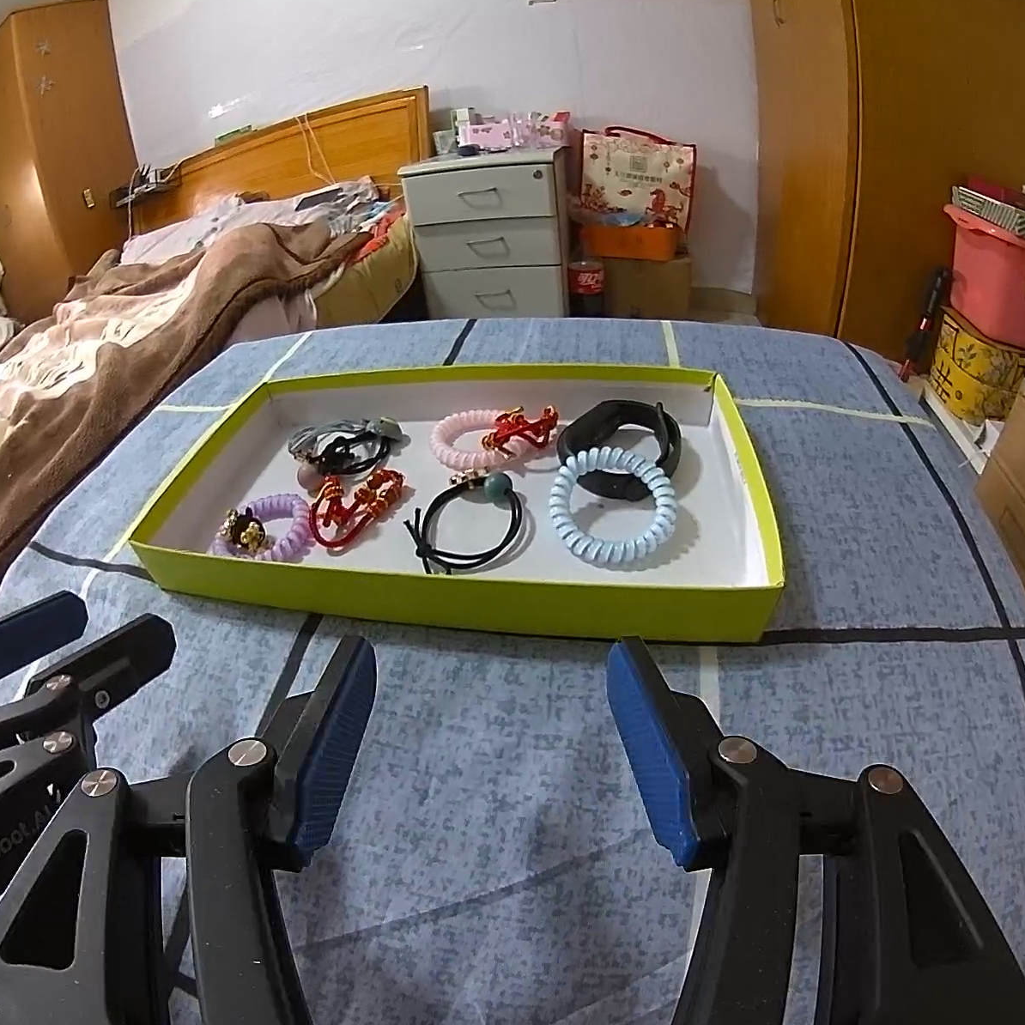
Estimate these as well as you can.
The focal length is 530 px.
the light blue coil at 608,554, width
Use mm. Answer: approx. 54 millimetres
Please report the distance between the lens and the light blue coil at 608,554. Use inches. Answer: approx. 8.1 inches
